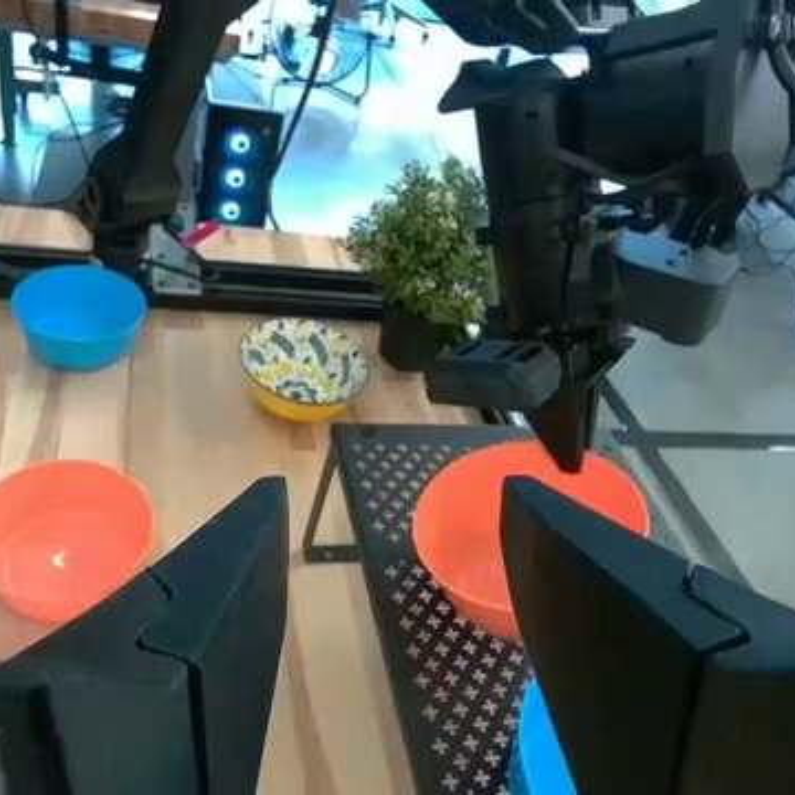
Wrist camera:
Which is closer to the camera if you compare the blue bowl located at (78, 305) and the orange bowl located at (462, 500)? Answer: It's the orange bowl.
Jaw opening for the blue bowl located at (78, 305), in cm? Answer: Best guess: 11.3 cm.
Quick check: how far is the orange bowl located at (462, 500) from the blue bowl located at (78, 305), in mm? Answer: Best guess: 465 mm.
